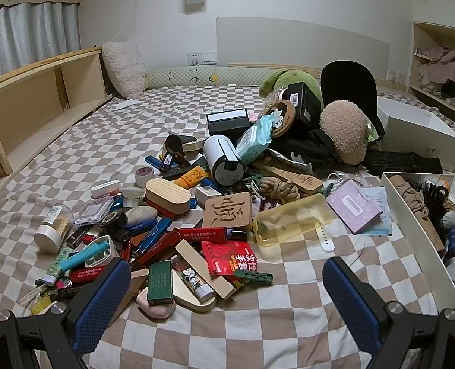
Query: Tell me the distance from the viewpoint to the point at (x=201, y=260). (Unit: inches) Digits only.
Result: 10.7
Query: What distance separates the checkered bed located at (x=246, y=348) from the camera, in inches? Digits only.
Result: 7.7
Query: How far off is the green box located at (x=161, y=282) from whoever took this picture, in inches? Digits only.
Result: 9.6
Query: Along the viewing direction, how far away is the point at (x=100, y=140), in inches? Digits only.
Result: 25.2
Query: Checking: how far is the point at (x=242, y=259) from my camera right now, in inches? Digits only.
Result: 11.0
